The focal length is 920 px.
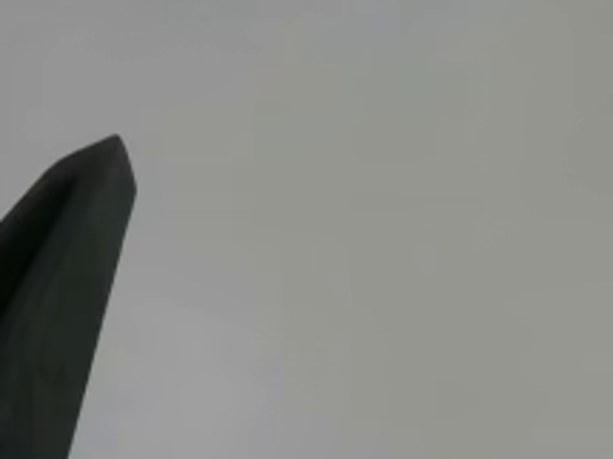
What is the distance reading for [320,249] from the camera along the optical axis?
1.046 ft

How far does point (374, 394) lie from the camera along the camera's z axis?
275 mm

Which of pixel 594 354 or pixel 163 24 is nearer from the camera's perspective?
pixel 594 354

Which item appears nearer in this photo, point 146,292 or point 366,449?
point 366,449

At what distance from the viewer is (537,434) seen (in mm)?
258

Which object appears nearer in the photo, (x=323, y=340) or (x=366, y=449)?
(x=366, y=449)

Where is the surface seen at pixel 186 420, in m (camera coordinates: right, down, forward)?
(-0.034, 0.056, 0.276)

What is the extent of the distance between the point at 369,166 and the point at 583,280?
0.306 feet

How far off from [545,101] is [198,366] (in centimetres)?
17.8

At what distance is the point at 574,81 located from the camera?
1.225ft

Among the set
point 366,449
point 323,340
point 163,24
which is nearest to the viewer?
point 366,449

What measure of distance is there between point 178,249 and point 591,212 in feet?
0.477

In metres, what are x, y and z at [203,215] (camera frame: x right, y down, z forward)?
(-0.035, -0.005, 0.338)

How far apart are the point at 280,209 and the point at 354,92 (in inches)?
2.88

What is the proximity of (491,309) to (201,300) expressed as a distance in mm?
95

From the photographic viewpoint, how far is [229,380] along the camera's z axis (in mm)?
284

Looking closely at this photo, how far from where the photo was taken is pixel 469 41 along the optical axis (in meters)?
0.399

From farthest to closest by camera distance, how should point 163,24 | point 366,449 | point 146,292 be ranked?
1. point 163,24
2. point 146,292
3. point 366,449

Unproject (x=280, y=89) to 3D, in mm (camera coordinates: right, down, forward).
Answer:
(-9, -58, 386)

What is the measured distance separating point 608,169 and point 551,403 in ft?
0.354

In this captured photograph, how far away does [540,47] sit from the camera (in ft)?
1.288

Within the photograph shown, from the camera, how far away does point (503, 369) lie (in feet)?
0.905

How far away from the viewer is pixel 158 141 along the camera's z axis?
370mm
